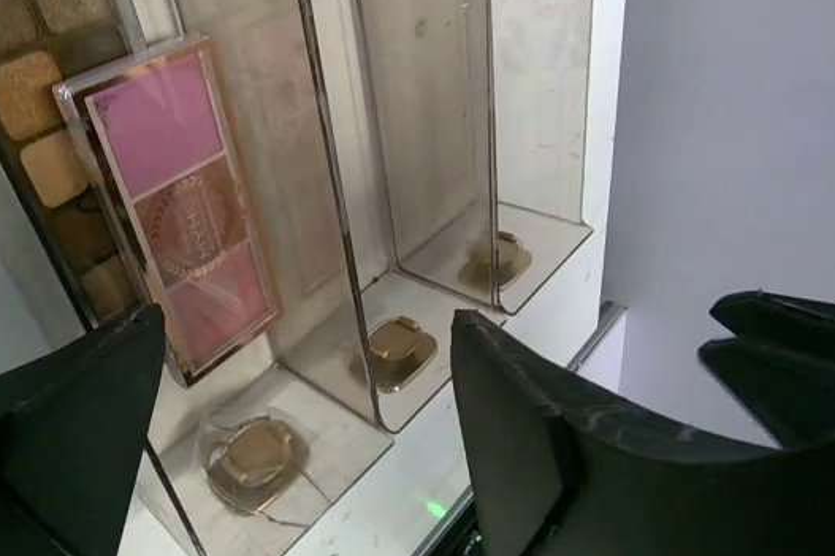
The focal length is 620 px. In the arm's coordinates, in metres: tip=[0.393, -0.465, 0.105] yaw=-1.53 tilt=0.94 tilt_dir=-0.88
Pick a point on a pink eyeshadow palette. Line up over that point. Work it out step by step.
Pink eyeshadow palette: pixel (146, 118)
Where the gripper would land: (164, 255)
Offset right in the picture: about -0.002 m
Offset up in the picture: about 0.042 m
Picture right, in the arm's axes = (cos(yaw), sin(yaw)) = (cos(-1.53), sin(-1.53)) = (0.041, -0.999)
Picture up, in the arm's axes = (-sin(yaw), cos(yaw)) = (0.999, 0.041)
Move = offset right * picture right + offset up * picture up = -0.002 * (0.041, -0.999) + 0.042 * (0.999, 0.041) = (0.042, 0.004) m
New position = tip + move = (0.393, -0.465) + (0.042, 0.004) = (0.435, -0.461) m
Length of the move = sqrt(0.042^2 + 0.004^2) = 0.042 m
Already lined up (within 0.02 m)? 0.042 >= 0.02, so no
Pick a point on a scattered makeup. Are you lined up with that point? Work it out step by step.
Scattered makeup: pixel (38, 13)
Where the gripper would land: (164, 255)
Offset right in the picture: about -0.021 m
Offset up in the picture: about 0.069 m
Picture right, in the arm's axes = (cos(yaw), sin(yaw)) = (cos(-1.53), sin(-1.53)) = (0.041, -0.999)
Picture up, in the arm's axes = (-sin(yaw), cos(yaw)) = (0.999, 0.041)
Move = offset right * picture right + offset up * picture up = -0.021 * (0.041, -0.999) + 0.069 * (0.999, 0.041) = (0.068, 0.024) m
New position = tip + move = (0.393, -0.465) + (0.068, 0.024) = (0.461, -0.441) m
Length of the move = sqrt(0.068^2 + 0.024^2) = 0.072 m
Lined up (within 0.02 m)? 0.072 >= 0.02, so no
